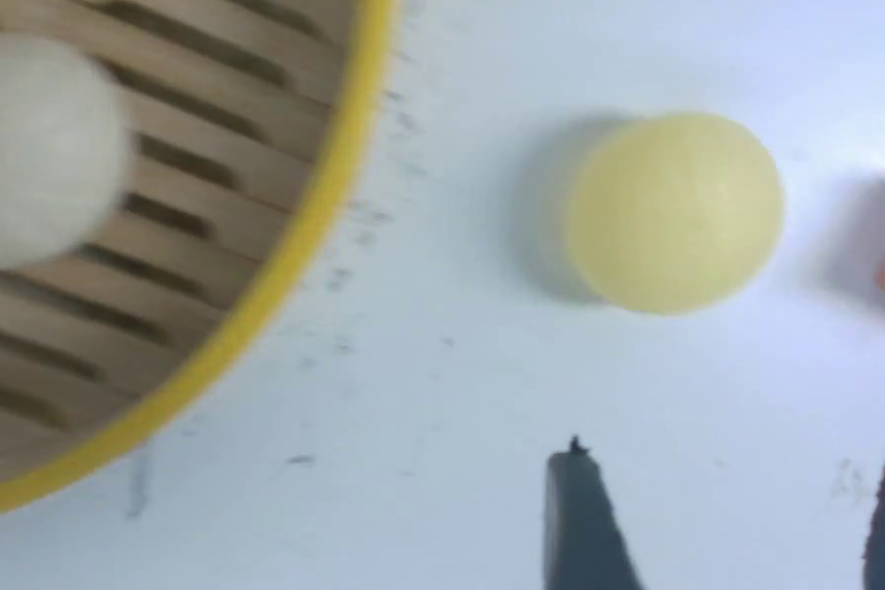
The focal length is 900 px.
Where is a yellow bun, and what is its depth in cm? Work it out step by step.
Pixel: (674, 208)
Opposite edges: (654, 119), (692, 309)
Size in pixels = √((692 − 654)² + (309 − 119)²) = 194 px
True size ≈ 5.2 cm
Depth = focal length × true size ÷ size in pixels = 900 × 5.2 ÷ 194 = 24.1 cm
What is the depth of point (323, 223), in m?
0.210
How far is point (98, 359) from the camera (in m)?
0.232
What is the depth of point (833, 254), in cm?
26.1
